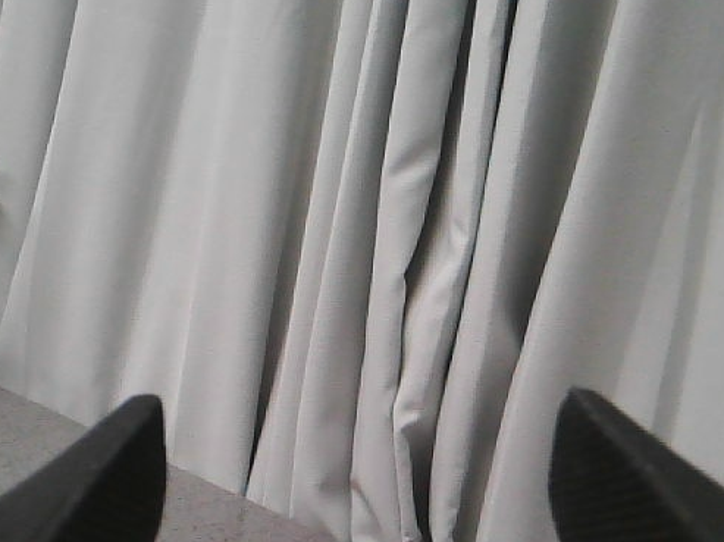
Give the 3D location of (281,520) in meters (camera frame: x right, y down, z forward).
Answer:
(-0.075, 0.232, 0.684)

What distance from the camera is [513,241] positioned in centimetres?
57.6

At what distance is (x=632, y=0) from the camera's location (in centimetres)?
53.2

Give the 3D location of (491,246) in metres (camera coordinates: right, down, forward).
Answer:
(0.104, -0.020, 0.577)

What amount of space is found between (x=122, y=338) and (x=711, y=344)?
1.959 feet

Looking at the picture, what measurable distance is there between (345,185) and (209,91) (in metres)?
0.233

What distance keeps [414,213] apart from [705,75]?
0.827 ft

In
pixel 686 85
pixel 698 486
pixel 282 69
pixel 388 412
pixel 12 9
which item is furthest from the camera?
pixel 12 9

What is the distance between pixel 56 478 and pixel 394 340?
535 mm

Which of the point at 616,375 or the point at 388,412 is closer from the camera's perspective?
the point at 616,375

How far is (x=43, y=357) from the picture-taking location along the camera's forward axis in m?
0.840

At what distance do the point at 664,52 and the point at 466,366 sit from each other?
0.288 metres

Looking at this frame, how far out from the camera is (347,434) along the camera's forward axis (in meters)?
0.675

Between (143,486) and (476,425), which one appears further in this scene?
(476,425)

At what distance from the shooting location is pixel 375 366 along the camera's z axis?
2.063 ft

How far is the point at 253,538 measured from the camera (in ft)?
2.116

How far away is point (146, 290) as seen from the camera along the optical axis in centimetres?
81.1

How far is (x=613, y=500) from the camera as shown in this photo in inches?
3.66

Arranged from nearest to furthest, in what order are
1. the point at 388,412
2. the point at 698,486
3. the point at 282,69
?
1. the point at 698,486
2. the point at 388,412
3. the point at 282,69

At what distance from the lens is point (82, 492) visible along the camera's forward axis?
8.3 centimetres

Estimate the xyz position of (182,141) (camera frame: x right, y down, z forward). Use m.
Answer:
(-0.198, -0.143, 0.796)

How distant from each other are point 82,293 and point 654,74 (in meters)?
0.621

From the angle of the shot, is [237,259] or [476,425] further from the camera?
[237,259]
